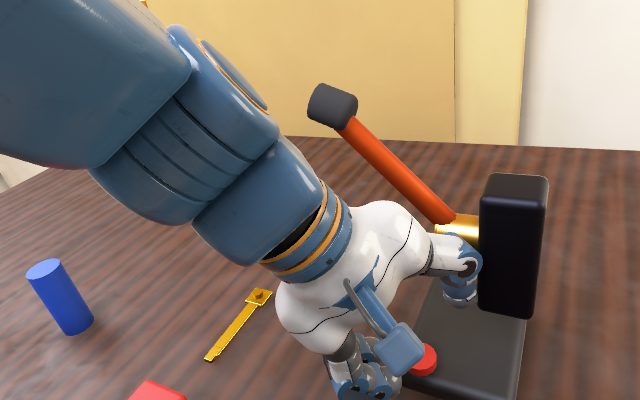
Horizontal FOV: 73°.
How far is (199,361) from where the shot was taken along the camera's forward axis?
447 millimetres

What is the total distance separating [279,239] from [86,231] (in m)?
0.638

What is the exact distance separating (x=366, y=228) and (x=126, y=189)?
0.130m

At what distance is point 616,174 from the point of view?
0.608 metres

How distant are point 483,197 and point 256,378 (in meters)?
0.279

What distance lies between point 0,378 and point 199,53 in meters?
0.501

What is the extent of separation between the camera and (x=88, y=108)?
13.5cm

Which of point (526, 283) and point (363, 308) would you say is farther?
point (526, 283)

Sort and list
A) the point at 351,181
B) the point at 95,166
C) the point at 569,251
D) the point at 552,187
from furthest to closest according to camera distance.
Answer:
the point at 351,181
the point at 552,187
the point at 569,251
the point at 95,166

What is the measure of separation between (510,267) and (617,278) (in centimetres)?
23.6

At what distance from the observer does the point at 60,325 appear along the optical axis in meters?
0.506

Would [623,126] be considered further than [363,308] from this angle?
Yes

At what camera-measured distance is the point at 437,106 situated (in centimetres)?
89.9

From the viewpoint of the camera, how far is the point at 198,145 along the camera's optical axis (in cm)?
17.6

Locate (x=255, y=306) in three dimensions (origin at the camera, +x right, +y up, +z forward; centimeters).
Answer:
(-7.5, -12.3, 49.8)

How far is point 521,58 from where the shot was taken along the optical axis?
31.10 inches

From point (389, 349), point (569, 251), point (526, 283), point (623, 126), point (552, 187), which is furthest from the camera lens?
point (623, 126)

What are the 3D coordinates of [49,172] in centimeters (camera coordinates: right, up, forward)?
(-63.1, 6.4, 100.2)

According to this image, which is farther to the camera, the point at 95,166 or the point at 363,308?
the point at 363,308

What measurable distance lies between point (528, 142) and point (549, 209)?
15.50 inches

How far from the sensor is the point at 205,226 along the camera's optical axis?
0.208 m

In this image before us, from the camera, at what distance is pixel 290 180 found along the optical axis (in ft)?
0.665

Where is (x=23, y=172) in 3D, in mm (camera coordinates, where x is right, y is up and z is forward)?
(-1417, 131, 2056)
